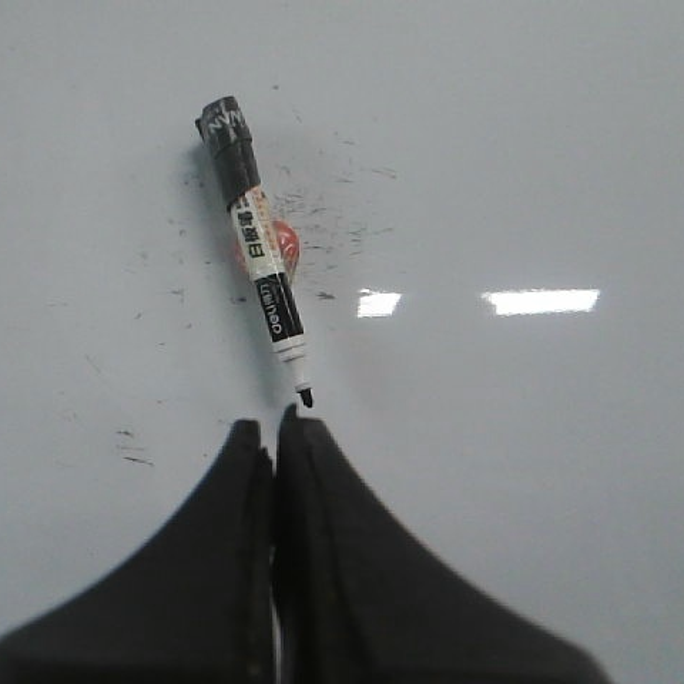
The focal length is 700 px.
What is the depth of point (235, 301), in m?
0.32
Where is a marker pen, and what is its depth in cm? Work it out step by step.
Position in the image: (221, 127)
Edge pixels: (214, 102), (305, 367)
Size in the image = sqrt((305 - 214)^2 + (367 - 102)^2) = 280 px
Physical size ≈ 12.1 cm
Depth = focal length * physical size / size in the image = 700 * 12.1 / 280 = 30.2 cm
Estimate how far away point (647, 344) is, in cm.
31.7
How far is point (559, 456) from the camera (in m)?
0.32
